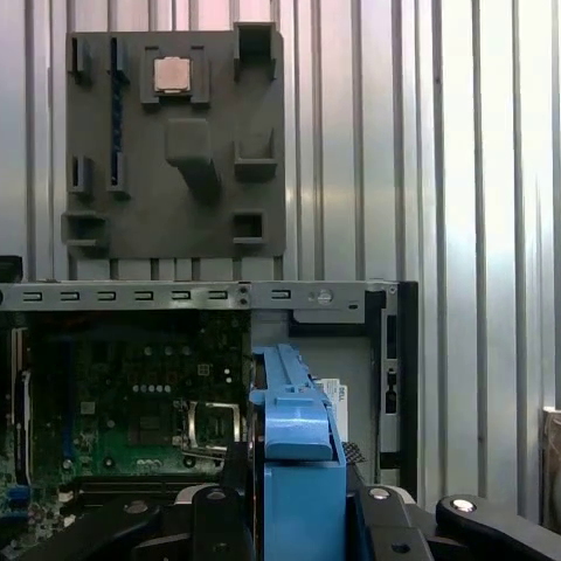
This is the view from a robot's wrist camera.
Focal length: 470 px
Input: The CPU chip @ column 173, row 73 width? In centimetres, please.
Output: Approximately 3.4 cm
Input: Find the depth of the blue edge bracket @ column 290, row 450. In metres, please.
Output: Approximately 0.121 m
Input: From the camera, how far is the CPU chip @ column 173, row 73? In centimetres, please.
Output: Approximately 43.0 cm
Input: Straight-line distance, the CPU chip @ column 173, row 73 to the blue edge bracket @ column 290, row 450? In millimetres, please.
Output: Approximately 401 mm
